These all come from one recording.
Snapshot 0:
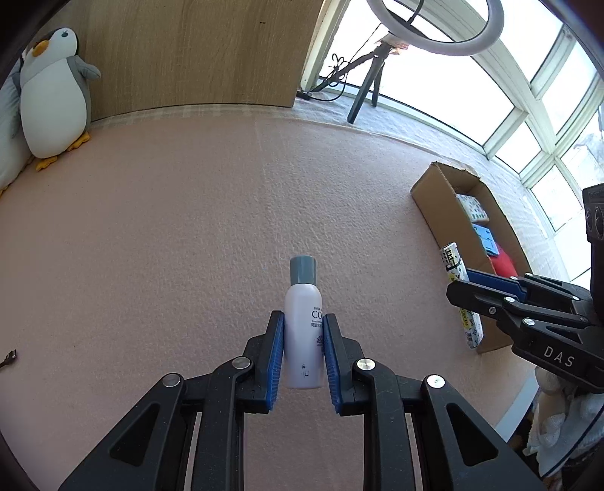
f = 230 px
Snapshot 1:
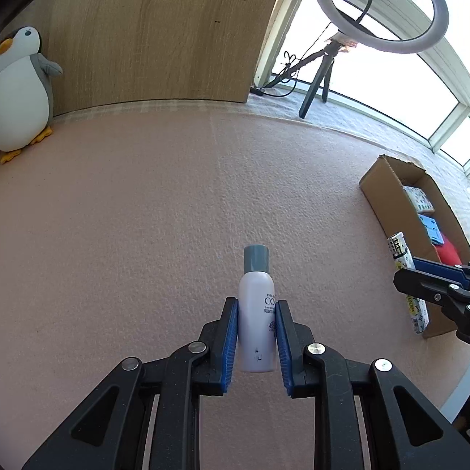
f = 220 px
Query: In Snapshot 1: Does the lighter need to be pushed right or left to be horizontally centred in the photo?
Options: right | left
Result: left
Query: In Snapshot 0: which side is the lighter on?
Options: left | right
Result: right
